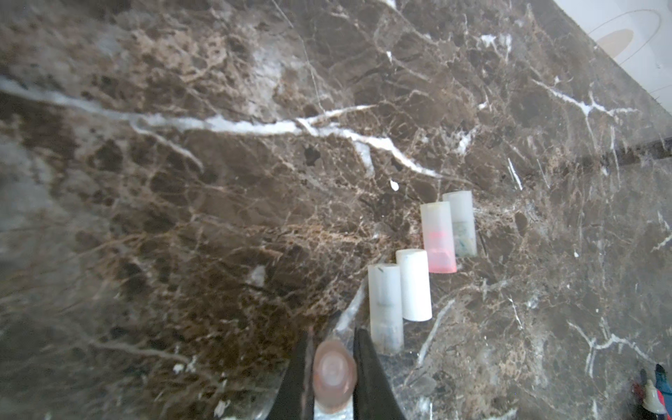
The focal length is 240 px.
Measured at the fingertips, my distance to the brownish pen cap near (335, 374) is 20 millimetres.
